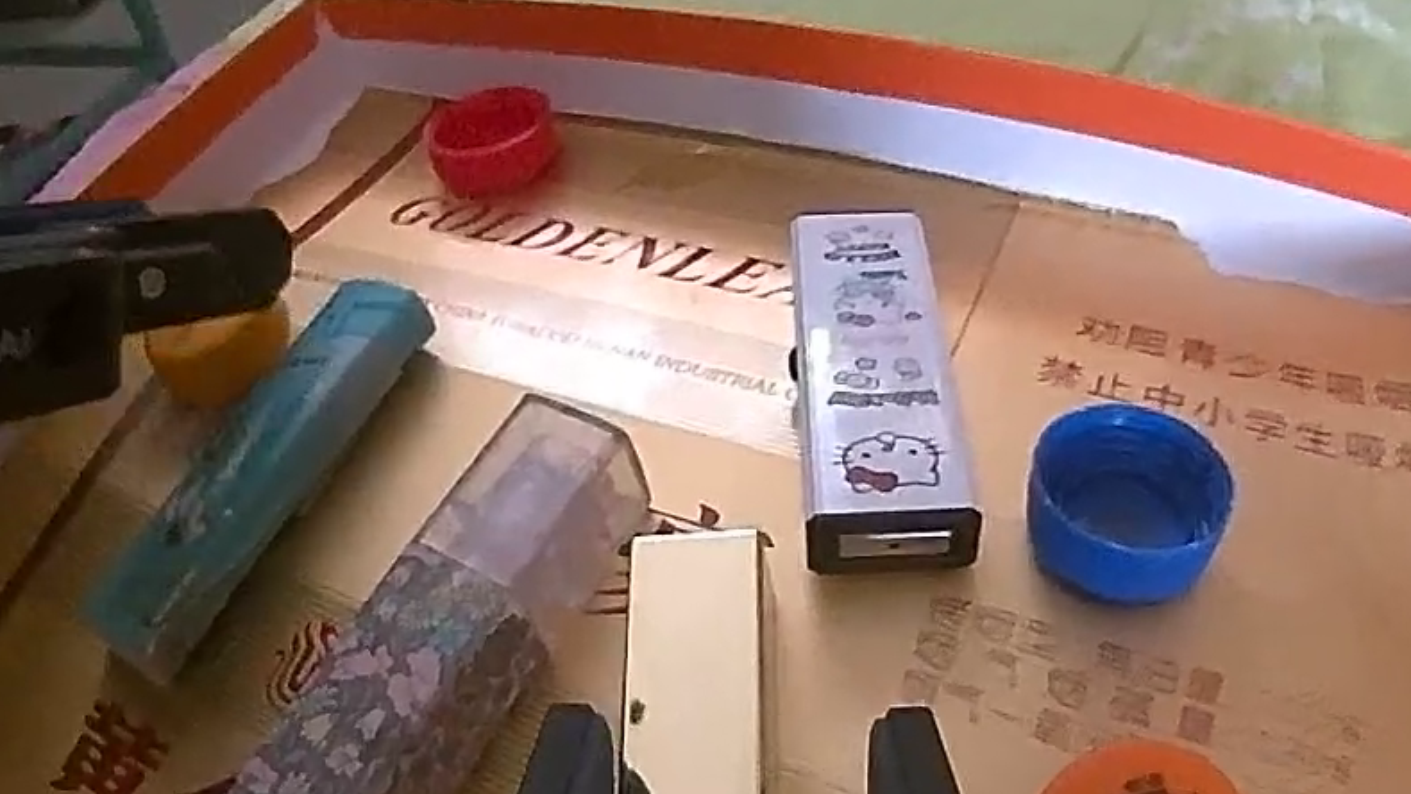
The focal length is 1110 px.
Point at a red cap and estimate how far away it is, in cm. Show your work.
Location: (496, 143)
Edge pixels: (431, 165), (558, 126)
Size in pixels = sqrt((558 - 431)^2 + (165 - 126)^2) = 133 px
Physical size: about 3.0 cm
Depth = focal length * physical size / size in pixels = 1110 * 3.0 / 133 = 25.0 cm
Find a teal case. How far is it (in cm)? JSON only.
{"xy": [269, 464], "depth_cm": 17.5}
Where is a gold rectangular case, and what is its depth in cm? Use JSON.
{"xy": [691, 768], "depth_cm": 13.0}
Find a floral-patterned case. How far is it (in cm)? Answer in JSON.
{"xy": [410, 675], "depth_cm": 13.9}
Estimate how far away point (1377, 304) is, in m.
0.191
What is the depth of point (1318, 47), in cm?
26.7
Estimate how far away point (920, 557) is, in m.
0.157
